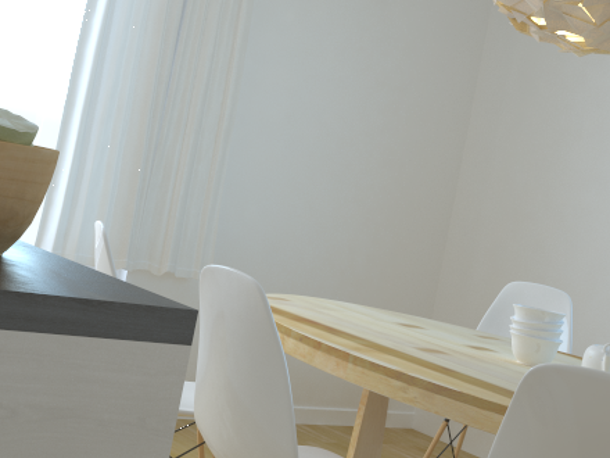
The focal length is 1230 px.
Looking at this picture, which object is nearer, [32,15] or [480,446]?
[32,15]

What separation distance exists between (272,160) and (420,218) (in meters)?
0.93

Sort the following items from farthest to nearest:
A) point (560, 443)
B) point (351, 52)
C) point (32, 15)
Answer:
1. point (351, 52)
2. point (32, 15)
3. point (560, 443)

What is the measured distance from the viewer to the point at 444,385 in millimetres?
2736

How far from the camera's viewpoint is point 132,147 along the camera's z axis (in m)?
4.98

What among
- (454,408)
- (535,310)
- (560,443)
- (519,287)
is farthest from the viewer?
(519,287)

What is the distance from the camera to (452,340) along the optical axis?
367 cm

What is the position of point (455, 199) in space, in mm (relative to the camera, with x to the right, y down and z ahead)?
(755, -150, 6120)

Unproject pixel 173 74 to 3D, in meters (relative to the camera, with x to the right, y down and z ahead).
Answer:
(-0.54, -0.64, 5.06)

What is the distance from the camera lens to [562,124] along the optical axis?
18.3 feet

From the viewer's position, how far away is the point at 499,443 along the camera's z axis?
212 cm

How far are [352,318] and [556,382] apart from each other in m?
1.76

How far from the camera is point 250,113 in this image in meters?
5.39

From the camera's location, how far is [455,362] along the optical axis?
3161 millimetres

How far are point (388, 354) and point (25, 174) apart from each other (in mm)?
1717

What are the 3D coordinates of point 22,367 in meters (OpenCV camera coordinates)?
(-0.28, 0.14, 1.28)

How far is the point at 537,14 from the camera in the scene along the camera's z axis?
10.2 feet

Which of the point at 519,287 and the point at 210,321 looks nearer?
the point at 210,321

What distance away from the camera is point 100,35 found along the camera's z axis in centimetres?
486

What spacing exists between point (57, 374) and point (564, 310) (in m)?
3.33

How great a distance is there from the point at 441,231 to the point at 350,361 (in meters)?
3.19

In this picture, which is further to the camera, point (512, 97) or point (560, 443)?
point (512, 97)

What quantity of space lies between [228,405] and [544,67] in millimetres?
3512
